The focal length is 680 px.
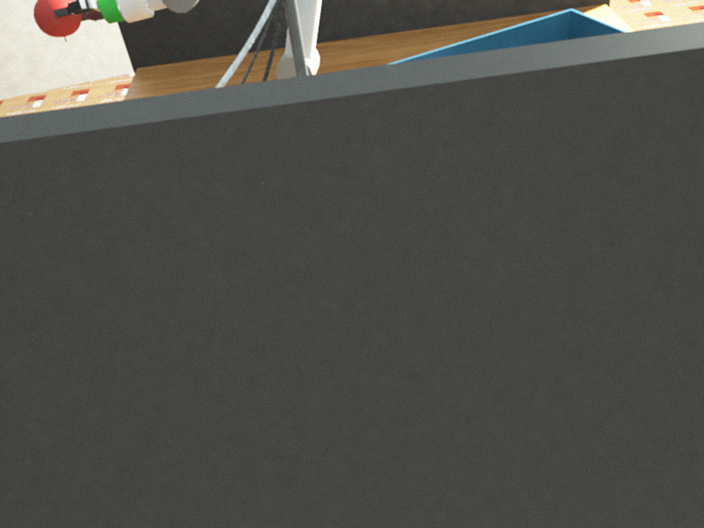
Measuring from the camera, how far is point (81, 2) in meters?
1.188

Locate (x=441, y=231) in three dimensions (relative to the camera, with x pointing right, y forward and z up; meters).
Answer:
(0.034, 0.255, 0.012)

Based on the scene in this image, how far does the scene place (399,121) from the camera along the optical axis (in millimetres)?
225

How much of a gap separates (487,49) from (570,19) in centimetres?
15.7

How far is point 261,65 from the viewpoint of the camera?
1.619 m

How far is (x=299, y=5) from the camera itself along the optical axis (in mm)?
1164

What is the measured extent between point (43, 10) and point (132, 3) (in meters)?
0.159

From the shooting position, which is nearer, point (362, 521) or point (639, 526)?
point (362, 521)

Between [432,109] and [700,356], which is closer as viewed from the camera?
[432,109]

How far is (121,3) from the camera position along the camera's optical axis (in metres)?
1.227

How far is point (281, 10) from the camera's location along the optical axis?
0.894 m

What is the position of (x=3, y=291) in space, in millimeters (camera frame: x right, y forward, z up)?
(-133, 258, -11)

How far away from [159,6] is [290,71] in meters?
0.278

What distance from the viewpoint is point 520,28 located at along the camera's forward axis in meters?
1.068

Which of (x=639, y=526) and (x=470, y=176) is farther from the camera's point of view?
(x=639, y=526)

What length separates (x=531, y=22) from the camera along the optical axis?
1071 mm

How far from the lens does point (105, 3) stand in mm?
1231

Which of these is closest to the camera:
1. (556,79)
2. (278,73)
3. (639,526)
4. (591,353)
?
(556,79)

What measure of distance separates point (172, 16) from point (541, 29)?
934 mm

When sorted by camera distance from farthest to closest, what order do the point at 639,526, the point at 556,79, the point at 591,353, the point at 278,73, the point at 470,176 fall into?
1. the point at 278,73
2. the point at 639,526
3. the point at 591,353
4. the point at 470,176
5. the point at 556,79

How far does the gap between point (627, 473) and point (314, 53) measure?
3.455ft

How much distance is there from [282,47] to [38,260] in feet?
5.035

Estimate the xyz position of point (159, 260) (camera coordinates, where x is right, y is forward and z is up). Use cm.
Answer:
(-7.2, 25.4, 0.1)
